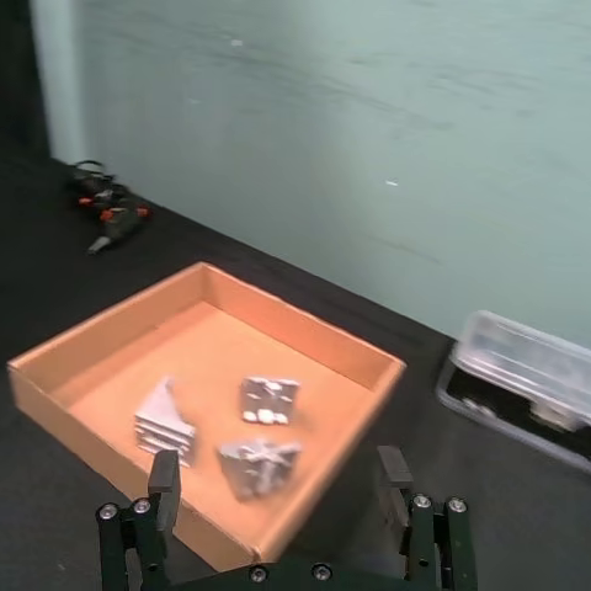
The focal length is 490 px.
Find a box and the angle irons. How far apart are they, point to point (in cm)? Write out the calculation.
Box: pixel (80, 357), depth ≈ 36.0 cm
Angle irons: pixel (269, 402), depth ≈ 33.7 cm
Difference in the image plane ≈ 14.1 cm
Depth difference = 36.0 - 33.7 = 2.3 cm
Distance = √(difference in the image plane² + depth difference²) = √(14.1² + 2.3²) = 14.3 cm
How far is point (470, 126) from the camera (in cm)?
63.2
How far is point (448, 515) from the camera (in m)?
0.13
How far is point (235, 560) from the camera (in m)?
0.24
